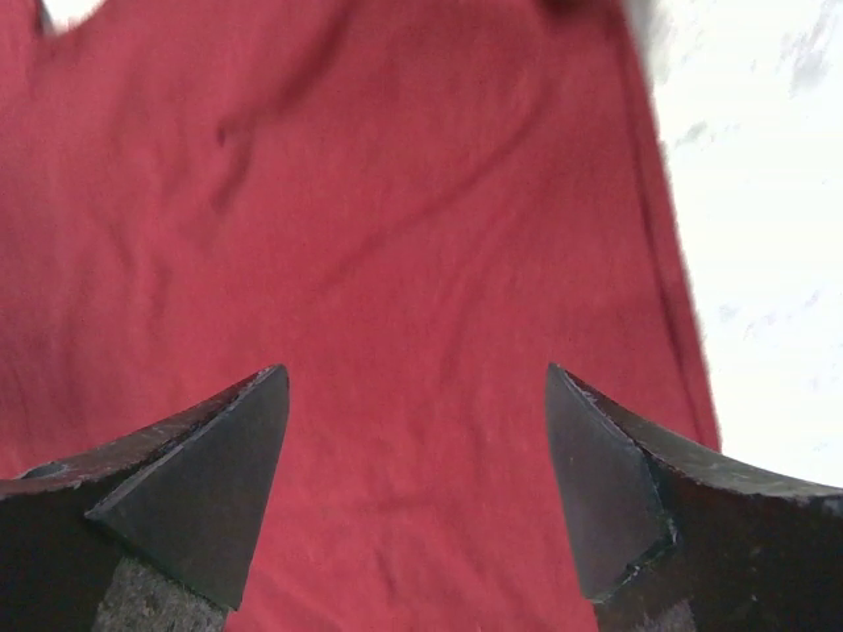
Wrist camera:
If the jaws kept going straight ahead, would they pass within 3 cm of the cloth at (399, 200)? nope
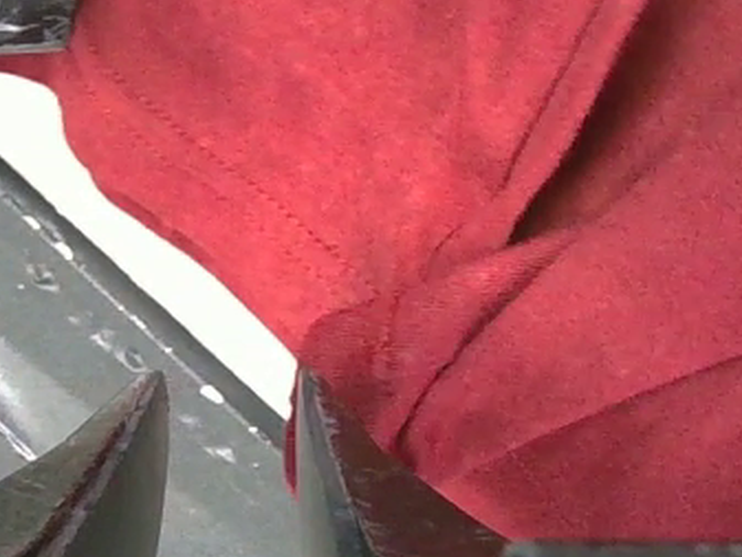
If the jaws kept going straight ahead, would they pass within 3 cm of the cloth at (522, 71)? nope
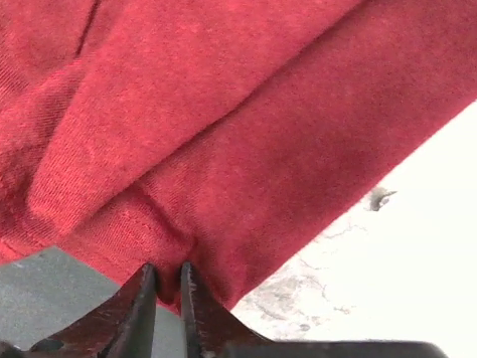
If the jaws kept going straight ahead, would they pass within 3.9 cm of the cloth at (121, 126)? nope
